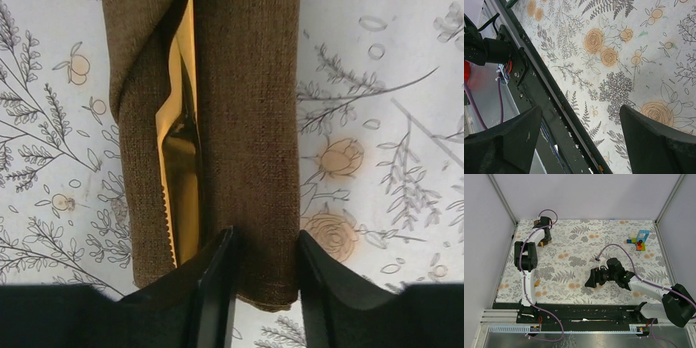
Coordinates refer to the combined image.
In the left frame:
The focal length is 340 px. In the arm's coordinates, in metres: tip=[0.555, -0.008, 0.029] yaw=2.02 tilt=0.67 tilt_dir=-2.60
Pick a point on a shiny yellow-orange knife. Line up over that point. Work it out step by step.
Shiny yellow-orange knife: pixel (182, 156)
Going straight down, the gripper lands at: (265, 233)
Offset right in the picture: about -0.034 m
Offset up in the picture: about 0.034 m
Picture right, in the arm's axes = (cos(yaw), sin(yaw)) = (cos(2.02), sin(2.02)) = (-0.434, 0.901)
Picture up, in the arm's axes = (-sin(yaw), cos(yaw)) = (-0.901, -0.434)
Move = offset right * picture right + offset up * picture up = -0.034 * (-0.434, 0.901) + 0.034 * (-0.901, -0.434) = (-0.016, -0.045) m
New position = tip + move = (0.555, -0.008) + (-0.016, -0.045) = (0.539, -0.053) m
Length of the move = sqrt((-0.016)^2 + (-0.045)^2) = 0.048 m
Lined up already (within 0.02 m)? 0.048 >= 0.02, so no
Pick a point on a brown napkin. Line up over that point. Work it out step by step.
Brown napkin: pixel (250, 117)
Going straight down, the gripper lands at: (265, 233)
Offset right in the picture: about -0.005 m
Offset up in the picture: about 0.050 m
Picture right, in the arm's axes = (cos(yaw), sin(yaw)) = (cos(2.02), sin(2.02)) = (-0.434, 0.901)
Picture up, in the arm's axes = (-sin(yaw), cos(yaw)) = (-0.901, -0.434)
Move = offset right * picture right + offset up * picture up = -0.005 * (-0.434, 0.901) + 0.050 * (-0.901, -0.434) = (-0.043, -0.026) m
New position = tip + move = (0.555, -0.008) + (-0.043, -0.026) = (0.512, -0.034) m
Length of the move = sqrt((-0.043)^2 + (-0.026)^2) = 0.050 m
Lined up already (within 0.02 m)? 0.050 >= 0.02, so no
